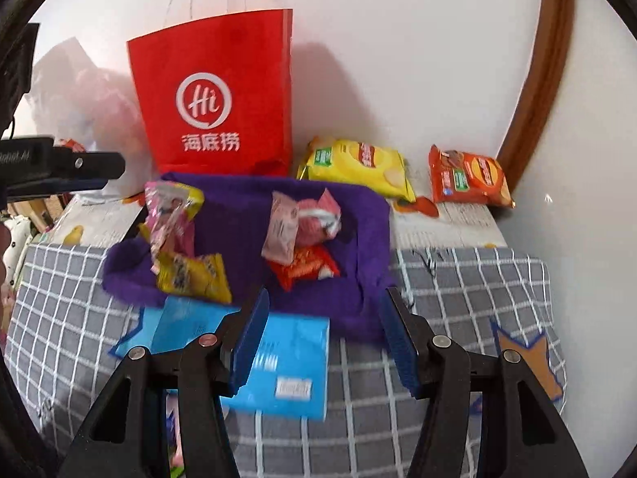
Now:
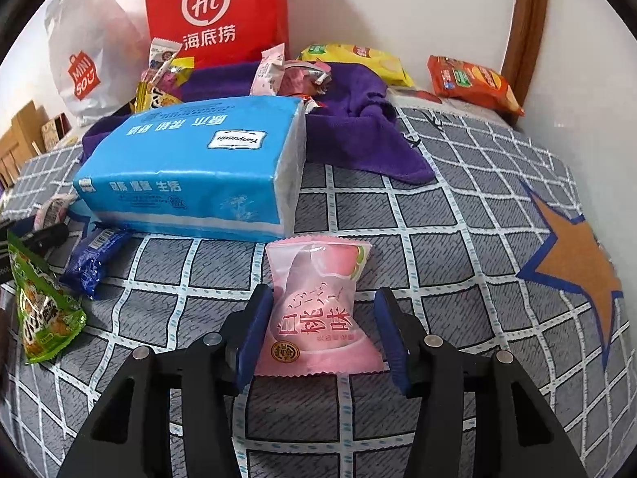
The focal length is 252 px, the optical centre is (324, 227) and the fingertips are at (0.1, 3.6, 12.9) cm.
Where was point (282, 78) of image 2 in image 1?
[296, 234]
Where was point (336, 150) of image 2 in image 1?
[349, 335]
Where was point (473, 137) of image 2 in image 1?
[461, 275]
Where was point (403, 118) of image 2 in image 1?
[402, 269]
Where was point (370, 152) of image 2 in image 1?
[373, 339]
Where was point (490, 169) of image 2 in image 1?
[468, 316]
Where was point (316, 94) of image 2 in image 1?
[326, 240]
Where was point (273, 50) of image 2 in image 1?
[285, 197]
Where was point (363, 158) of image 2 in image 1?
[369, 342]
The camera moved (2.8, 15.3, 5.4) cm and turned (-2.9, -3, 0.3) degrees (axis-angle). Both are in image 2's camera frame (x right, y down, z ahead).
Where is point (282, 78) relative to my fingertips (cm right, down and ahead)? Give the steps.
Same point in image 1: (296, 234)
Lens distortion: too large to triangulate
Estimated depth ≈ 23.3 cm
Right of the camera ≈ -4.6 cm
Down from the camera ≈ -16.0 cm
From the fingertips = (right, down, depth) − fingertips = (-4.6, -16.0, 23.3) − (0.1, 3.6, 12.9) = (-4.7, -19.6, 10.4) cm
If I closed now, would that point be between the fingertips? no
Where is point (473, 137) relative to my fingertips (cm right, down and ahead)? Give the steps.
Same point in image 1: (461, 275)
Lens distortion: too large to triangulate
Estimated depth ≈ 24.1 cm
Right of the camera ≈ 17.3 cm
Down from the camera ≈ -10.5 cm
From the fingertips = (right, down, depth) − fingertips = (17.3, -10.5, 24.1) − (0.1, 3.6, 12.9) = (17.2, -14.1, 11.2) cm
If I closed now, would that point be between the fingertips? no
